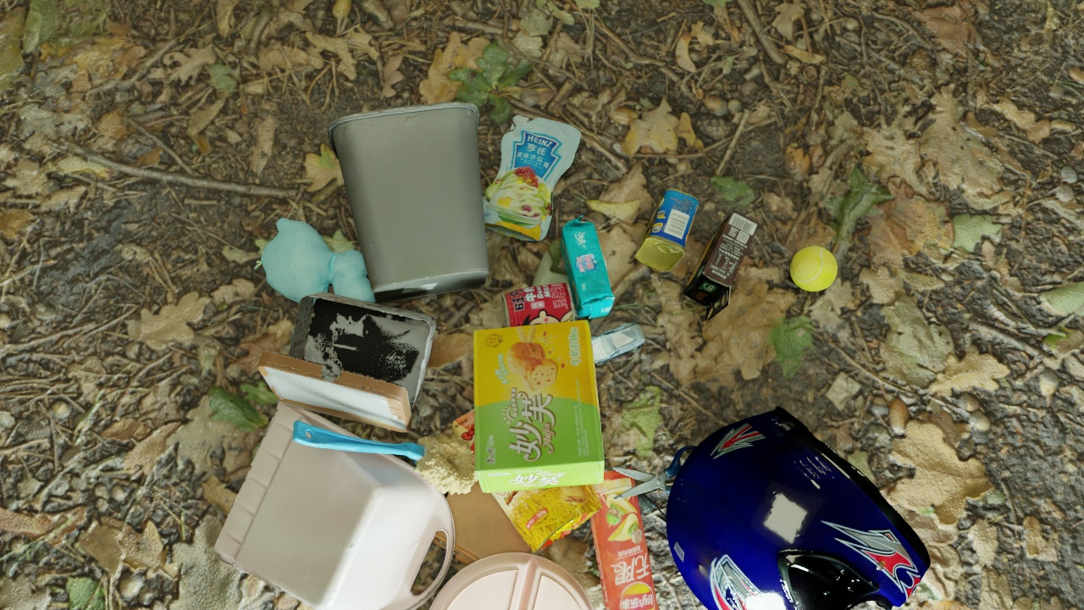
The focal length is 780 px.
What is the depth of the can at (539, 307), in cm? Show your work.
Edge pixels: (505, 309), (572, 300)
Actual span ~ 9.3 cm
Span in the image = sqrt((572 - 505)**2 + (309 - 300)**2) = 68 px
Depth = focal length * actual span / span in the image = 780 * 9.3 / 68 = 106.7 cm
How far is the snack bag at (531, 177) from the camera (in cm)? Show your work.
Edge pixels: (548, 119), (506, 235)
Actual span ~ 18.0 cm
Span in the image = sqrt((548 - 506)**2 + (235 - 119)**2) = 123 px
Depth = focal length * actual span / span in the image = 780 * 18.0 / 123 = 114.1 cm
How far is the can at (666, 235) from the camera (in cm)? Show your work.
Edge pixels: (688, 194), (652, 268)
Actual span ~ 11.7 cm
Span in the image = sqrt((688 - 652)**2 + (268 - 194)**2) = 82 px
Depth = focal length * actual span / span in the image = 780 * 11.7 / 82 = 111.3 cm
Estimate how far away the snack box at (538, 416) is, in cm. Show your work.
Edge pixels: (538, 324), (538, 488)
Actual span ~ 21.2 cm
Span in the image = 488 - 324 = 164 px
Depth = focal length * actual span / span in the image = 780 * 21.2 / 164 = 100.8 cm
